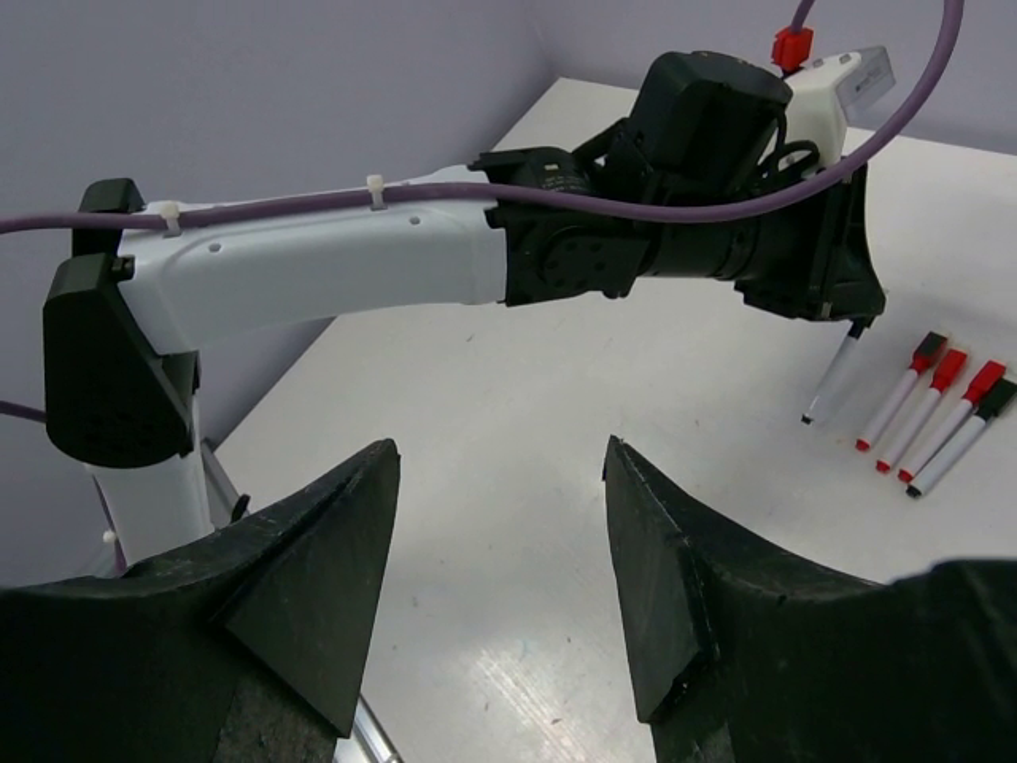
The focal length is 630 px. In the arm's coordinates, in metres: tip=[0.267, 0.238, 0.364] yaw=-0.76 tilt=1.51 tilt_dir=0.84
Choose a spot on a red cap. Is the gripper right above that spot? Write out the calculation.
Red cap: at (955, 361)
Where the gripper would land: (754, 691)
Offset right in the picture ≈ 0.184 m
Offset up in the picture ≈ 0.200 m
Picture right, in the arm's axes = (cos(yaw), sin(yaw)) = (cos(-0.76), sin(-0.76)) = (0.725, -0.689)
Picture up, in the arm's axes = (-sin(yaw), cos(yaw)) = (0.689, 0.725)
Move = offset right × picture right + offset up × picture up = 0.184 × (0.725, -0.689) + 0.200 × (0.689, 0.725) = (0.271, 0.018) m
New position = tip + move = (0.267, 0.238) + (0.271, 0.018) = (0.538, 0.256) m
Length of the move = √(0.271² + 0.018²) = 0.272 m
Lined up (within 0.02 m)? 0.272 ≥ 0.02, so no
